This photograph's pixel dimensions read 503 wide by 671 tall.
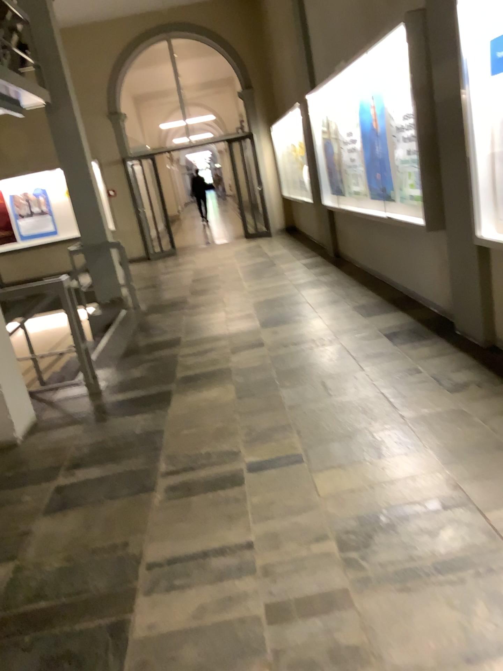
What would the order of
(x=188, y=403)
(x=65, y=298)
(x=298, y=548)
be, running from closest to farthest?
(x=298, y=548) < (x=188, y=403) < (x=65, y=298)

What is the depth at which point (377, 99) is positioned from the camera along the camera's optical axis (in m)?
4.80

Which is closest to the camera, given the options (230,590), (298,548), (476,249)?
(230,590)

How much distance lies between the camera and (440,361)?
3717mm

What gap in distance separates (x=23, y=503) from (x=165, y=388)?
4.88ft

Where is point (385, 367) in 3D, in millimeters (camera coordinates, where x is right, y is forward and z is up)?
(902, 3801, -227)

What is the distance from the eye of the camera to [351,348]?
14.0 ft

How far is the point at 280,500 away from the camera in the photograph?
98.4 inches

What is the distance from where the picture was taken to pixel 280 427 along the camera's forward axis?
322cm

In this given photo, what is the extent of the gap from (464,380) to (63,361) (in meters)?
3.28

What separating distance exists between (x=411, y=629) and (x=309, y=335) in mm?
3165

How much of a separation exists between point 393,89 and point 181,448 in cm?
330

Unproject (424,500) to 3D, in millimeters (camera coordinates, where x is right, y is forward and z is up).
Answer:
(711, 2312, -691)

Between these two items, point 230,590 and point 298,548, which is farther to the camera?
point 298,548

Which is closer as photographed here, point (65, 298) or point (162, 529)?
point (162, 529)

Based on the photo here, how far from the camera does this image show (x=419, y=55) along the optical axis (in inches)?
150

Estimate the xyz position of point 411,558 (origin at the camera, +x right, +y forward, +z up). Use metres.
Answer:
(0.57, 2.00, -0.80)

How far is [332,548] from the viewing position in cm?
213

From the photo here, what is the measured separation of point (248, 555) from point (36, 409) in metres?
2.60

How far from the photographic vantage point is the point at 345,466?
2672 mm

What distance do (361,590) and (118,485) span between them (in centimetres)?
148

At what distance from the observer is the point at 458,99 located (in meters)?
3.32

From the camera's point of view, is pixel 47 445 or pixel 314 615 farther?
pixel 47 445
